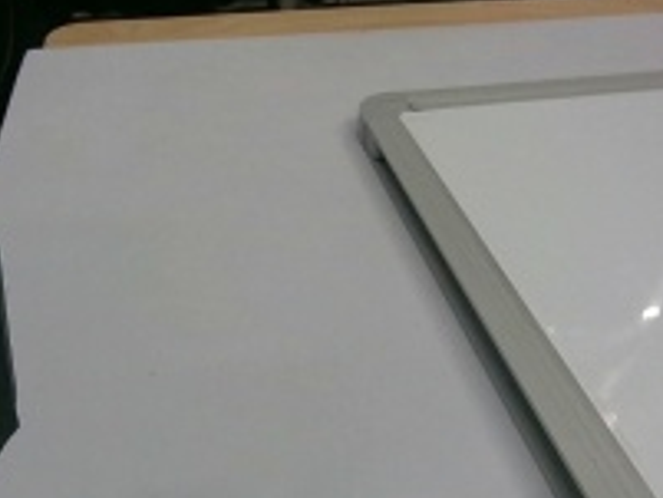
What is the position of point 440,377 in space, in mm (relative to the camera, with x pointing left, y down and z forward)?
(-32, 38, 216)

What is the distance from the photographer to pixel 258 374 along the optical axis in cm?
21.4

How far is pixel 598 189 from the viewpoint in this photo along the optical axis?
0.285m

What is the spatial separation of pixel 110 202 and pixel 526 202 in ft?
0.533

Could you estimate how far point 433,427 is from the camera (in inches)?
7.93

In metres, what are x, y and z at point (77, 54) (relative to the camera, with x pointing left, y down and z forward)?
(0.144, -0.110, 0.396)

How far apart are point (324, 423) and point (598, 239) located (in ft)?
0.409

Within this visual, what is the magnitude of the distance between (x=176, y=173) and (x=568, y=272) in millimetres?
161

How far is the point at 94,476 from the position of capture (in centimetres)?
18.4

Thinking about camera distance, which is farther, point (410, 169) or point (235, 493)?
point (410, 169)

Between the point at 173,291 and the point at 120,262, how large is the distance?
0.088 ft

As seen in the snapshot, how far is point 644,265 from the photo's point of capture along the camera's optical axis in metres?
0.248

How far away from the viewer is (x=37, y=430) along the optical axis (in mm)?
195

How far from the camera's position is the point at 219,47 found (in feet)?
1.336

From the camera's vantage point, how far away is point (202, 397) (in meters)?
0.207

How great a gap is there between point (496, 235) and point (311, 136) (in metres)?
0.107

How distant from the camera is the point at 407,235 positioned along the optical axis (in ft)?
0.886

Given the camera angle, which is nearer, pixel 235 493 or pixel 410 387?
pixel 235 493

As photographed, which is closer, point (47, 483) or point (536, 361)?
point (47, 483)

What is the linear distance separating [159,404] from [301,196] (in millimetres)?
114

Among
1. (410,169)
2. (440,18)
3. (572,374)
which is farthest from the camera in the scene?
(440,18)

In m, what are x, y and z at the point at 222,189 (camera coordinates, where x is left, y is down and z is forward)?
(0.045, -0.024, 0.293)

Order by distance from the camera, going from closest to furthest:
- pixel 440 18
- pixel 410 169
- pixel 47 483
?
pixel 47 483, pixel 410 169, pixel 440 18
